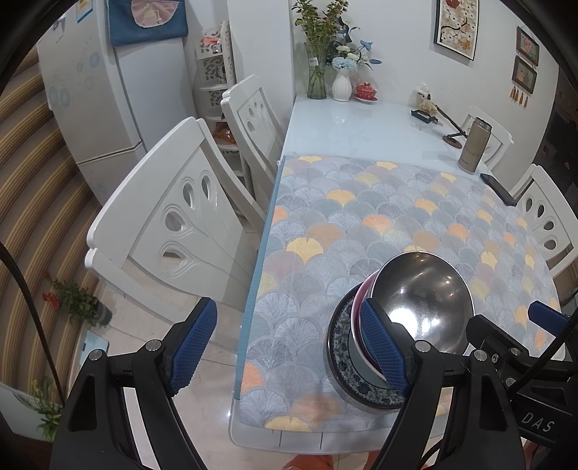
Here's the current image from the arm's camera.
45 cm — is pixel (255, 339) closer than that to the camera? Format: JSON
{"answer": true}

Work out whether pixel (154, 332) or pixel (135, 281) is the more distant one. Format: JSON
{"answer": "pixel (154, 332)"}

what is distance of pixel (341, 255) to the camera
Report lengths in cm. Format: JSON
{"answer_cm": 32.0}

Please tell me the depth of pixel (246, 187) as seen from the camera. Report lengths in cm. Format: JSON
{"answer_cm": 108.8}

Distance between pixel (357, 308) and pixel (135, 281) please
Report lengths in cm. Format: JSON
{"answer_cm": 24.6}

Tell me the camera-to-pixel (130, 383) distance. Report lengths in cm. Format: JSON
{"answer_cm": 5.6}

